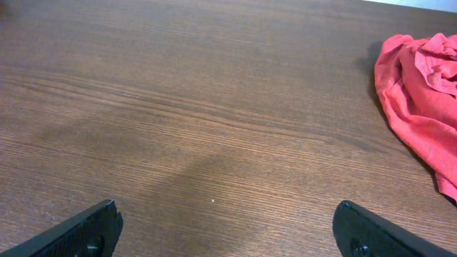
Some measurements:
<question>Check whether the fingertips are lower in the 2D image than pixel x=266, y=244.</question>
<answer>No.</answer>
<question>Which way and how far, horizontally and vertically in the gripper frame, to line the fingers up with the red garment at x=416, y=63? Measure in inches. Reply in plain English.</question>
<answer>The alignment correction needed for the red garment at x=416, y=63 in the gripper's frame is 8.7 in to the right and 1.1 in up.</answer>
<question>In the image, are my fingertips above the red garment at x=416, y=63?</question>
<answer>No.</answer>
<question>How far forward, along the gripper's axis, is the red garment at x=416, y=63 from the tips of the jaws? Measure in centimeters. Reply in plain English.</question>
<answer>Ignoring sideways offset, the red garment at x=416, y=63 is ahead of the fingertips along the approach axis by 20.6 cm.</answer>
